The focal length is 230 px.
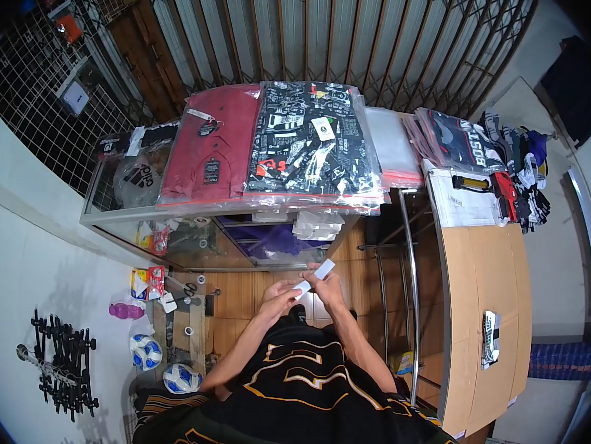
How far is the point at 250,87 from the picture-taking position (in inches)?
22.64

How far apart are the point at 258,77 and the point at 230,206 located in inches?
58.81

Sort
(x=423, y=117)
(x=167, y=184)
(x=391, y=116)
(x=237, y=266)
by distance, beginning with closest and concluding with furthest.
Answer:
(x=167, y=184)
(x=423, y=117)
(x=391, y=116)
(x=237, y=266)

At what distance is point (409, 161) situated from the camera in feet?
2.597

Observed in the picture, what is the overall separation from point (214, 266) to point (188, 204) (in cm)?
111.6

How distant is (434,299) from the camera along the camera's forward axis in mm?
1353

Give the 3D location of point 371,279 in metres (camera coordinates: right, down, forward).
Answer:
(0.541, 0.406, 1.516)

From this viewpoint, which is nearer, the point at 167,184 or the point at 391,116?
the point at 167,184

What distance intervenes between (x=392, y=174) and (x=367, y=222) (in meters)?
0.869

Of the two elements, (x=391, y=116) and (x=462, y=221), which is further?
(x=391, y=116)

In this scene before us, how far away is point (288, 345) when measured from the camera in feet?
1.517

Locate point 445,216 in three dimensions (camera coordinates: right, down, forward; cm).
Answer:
(48.8, -1.9, 62.4)

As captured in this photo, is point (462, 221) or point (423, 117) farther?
point (423, 117)

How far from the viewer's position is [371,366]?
39.6 centimetres

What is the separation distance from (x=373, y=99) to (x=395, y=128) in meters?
1.036

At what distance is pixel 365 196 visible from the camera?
484 millimetres

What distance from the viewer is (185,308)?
4.036 ft

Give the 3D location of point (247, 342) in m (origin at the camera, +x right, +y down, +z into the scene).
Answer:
(-0.110, 0.275, 0.458)

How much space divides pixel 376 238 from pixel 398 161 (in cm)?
85.4

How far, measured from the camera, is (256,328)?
0.480 meters

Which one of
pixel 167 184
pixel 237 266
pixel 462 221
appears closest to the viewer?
pixel 167 184

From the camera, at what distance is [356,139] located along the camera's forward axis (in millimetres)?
501

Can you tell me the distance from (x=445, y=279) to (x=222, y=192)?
68.2 cm
